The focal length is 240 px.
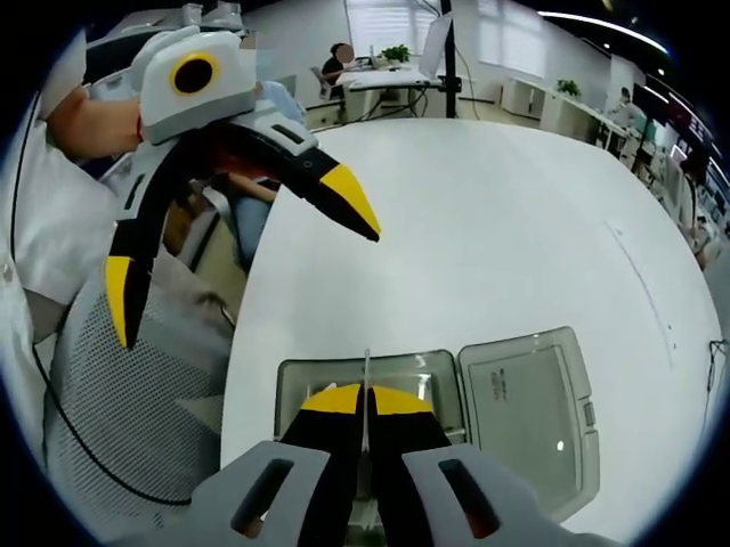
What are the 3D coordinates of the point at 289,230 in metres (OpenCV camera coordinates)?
(-0.100, -0.064, 0.302)

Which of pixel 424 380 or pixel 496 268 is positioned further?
pixel 496 268

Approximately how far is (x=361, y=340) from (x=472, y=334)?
9.8 cm

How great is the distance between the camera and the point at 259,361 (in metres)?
0.199

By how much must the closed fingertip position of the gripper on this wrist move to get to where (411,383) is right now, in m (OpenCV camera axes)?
(0.030, 0.017, 0.044)

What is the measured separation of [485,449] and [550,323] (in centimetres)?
14.2

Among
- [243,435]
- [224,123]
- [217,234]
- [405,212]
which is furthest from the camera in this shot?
[217,234]

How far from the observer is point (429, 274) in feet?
0.774

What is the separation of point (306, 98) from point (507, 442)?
4.877 metres

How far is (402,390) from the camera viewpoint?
0.551 ft

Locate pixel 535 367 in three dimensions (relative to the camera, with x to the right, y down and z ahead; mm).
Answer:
(129, 67, 142)

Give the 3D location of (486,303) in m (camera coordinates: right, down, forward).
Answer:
(0.114, 0.023, 0.208)

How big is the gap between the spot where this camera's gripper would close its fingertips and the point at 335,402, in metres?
0.043

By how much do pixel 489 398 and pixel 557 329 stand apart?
8.4 cm

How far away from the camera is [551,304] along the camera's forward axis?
0.639 ft

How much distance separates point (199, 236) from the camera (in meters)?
1.489

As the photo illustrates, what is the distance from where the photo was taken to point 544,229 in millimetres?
256

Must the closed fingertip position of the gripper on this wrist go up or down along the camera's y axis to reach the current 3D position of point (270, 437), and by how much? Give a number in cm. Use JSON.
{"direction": "down", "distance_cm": 6.7}

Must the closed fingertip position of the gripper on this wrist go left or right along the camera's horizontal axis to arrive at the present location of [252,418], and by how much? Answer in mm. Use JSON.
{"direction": "left", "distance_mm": 101}

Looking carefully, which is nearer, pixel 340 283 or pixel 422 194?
pixel 340 283

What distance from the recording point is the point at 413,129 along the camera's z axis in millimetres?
488

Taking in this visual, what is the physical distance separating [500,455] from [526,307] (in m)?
0.143

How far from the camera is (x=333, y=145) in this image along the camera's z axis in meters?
0.465

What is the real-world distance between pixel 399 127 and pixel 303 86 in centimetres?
423.3

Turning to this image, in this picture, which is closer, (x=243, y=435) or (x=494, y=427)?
(x=494, y=427)

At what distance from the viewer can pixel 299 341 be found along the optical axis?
0.208 m

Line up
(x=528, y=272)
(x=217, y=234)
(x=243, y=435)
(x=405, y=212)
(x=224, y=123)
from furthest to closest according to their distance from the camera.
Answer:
(x=217, y=234)
(x=405, y=212)
(x=528, y=272)
(x=243, y=435)
(x=224, y=123)
